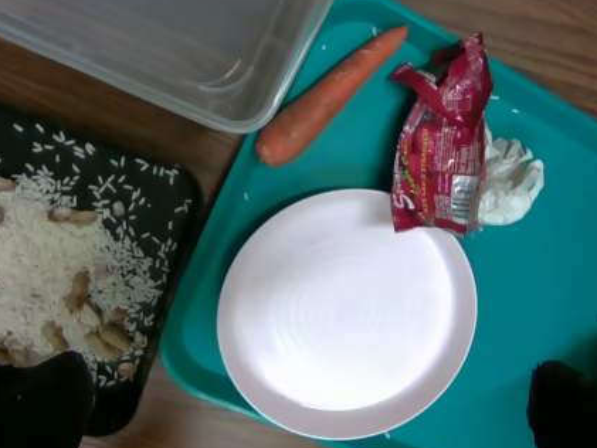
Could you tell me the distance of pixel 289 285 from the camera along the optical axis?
12.83 inches

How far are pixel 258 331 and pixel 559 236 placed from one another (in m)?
0.243

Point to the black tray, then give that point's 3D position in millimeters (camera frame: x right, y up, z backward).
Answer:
(176, 192), at (-82, 22, -315)

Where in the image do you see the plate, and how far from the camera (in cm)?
(345, 312), 33.7 cm

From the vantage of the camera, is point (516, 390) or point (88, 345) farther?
point (516, 390)

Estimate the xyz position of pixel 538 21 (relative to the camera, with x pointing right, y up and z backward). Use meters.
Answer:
(0.175, 0.148, -0.326)

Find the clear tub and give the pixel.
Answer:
(141,30)

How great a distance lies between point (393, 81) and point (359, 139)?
0.047 m

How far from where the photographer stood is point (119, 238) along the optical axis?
31.6 cm

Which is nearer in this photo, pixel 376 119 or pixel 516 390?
pixel 376 119

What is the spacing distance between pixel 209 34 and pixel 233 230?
13.2cm

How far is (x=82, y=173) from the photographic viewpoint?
306 mm

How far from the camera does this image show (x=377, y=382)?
13.74 inches

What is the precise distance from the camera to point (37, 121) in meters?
0.298

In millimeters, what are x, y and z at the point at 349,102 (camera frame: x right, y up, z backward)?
(36, 84, -318)

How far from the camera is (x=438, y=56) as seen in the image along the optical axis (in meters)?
0.311

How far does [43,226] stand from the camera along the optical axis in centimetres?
30.5

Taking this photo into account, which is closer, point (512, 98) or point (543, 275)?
point (512, 98)

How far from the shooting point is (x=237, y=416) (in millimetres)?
349

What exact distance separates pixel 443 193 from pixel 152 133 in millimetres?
198
